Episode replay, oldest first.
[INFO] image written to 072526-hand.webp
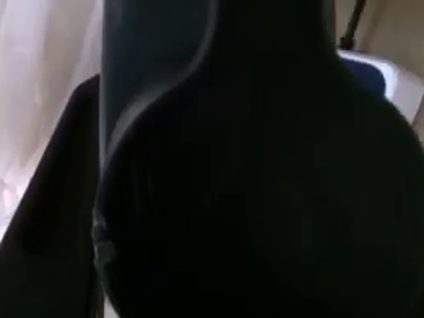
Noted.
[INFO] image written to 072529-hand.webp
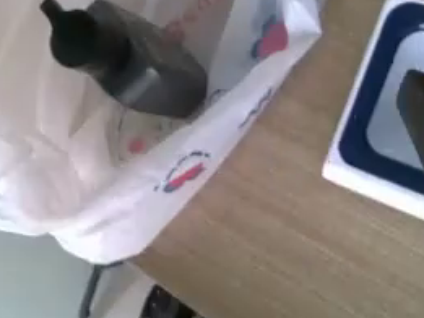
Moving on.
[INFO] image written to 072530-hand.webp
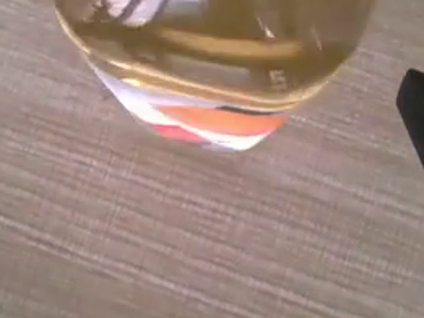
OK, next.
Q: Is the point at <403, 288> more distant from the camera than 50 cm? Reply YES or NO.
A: NO
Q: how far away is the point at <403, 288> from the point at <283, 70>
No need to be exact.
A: about 17 cm
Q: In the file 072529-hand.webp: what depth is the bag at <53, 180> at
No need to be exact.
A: about 34 cm
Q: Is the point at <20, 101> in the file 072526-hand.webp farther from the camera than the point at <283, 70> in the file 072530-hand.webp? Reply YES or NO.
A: YES
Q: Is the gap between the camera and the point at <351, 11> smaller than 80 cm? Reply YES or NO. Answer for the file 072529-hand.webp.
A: YES
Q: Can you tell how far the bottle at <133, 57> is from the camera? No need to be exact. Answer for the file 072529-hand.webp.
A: about 29 cm
